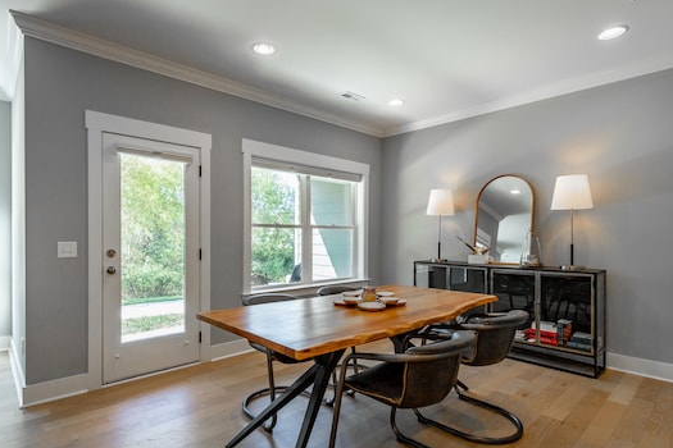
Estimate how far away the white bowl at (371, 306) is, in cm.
238.5
